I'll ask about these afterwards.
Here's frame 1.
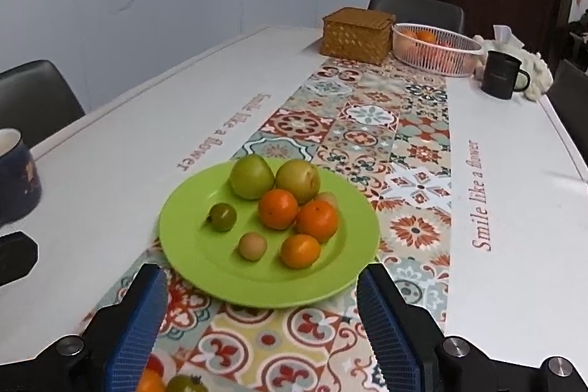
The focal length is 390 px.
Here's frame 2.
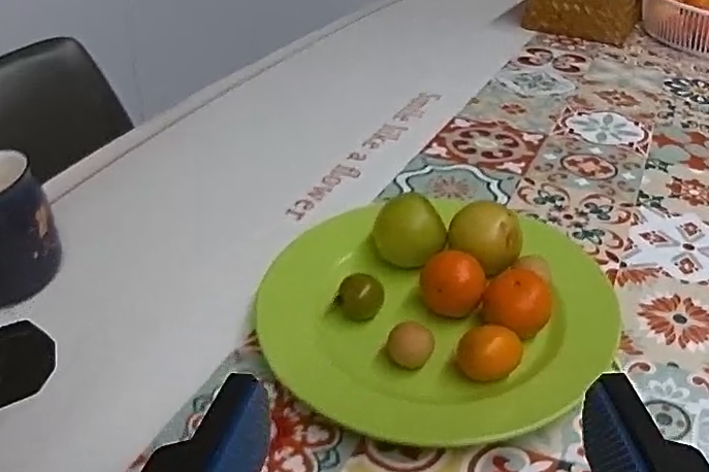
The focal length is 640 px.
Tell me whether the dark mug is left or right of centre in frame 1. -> left
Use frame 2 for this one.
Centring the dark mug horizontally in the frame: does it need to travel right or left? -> right
